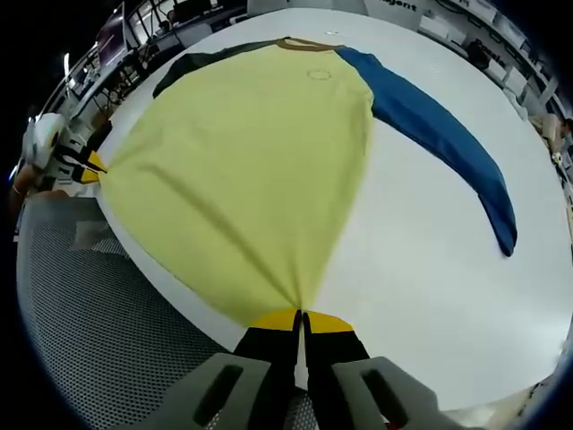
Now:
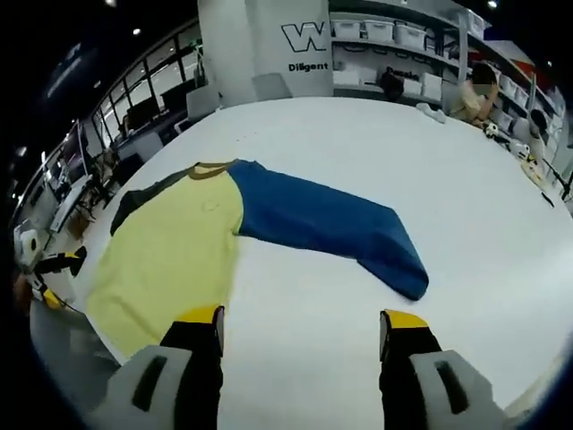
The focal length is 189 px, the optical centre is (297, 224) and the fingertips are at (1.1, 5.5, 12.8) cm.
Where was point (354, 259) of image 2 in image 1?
[475, 191]
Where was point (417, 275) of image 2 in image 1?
[512, 233]
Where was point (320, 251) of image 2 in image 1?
[450, 167]
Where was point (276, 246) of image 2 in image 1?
[412, 142]
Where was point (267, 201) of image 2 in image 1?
[395, 93]
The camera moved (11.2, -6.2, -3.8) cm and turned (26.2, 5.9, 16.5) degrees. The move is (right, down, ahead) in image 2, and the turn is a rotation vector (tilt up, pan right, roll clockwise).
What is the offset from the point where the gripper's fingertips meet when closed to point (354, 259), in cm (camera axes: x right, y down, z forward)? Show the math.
Match in image 1: (475, 191)
Lens distortion: too large to triangulate
Estimated depth: about 21.1 cm
Right of the camera: about 6.6 cm
Down from the camera: about 4.0 cm
From the fingertips = (right, down, depth) - fingertips = (6.6, 4.0, 21.1) - (1.1, 5.5, 12.8) = (5.5, -1.5, 8.3) cm
Between the fingers? no
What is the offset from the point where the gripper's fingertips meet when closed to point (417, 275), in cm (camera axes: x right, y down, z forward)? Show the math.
Match in image 1: (512, 233)
Lens distortion: too large to triangulate
Estimated depth: about 17.6 cm
Right of the camera: about 13.5 cm
Down from the camera: about 5.7 cm
From the fingertips = (right, down, depth) - fingertips = (13.5, 5.7, 17.6) - (1.1, 5.5, 12.8) = (12.4, 0.2, 4.8) cm
Between the fingers? no
